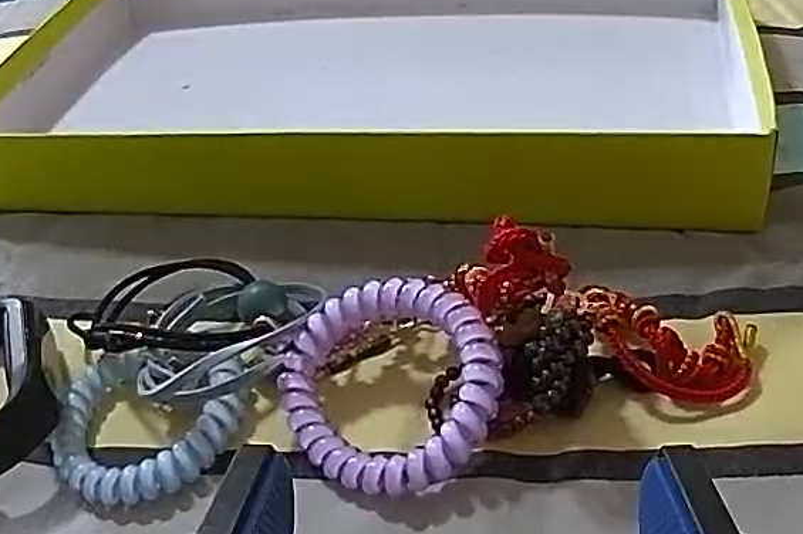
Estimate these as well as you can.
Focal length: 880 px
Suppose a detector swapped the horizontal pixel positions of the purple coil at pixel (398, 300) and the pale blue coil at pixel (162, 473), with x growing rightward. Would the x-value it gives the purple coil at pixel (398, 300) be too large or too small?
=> too small
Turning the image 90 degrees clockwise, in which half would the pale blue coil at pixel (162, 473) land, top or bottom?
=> top
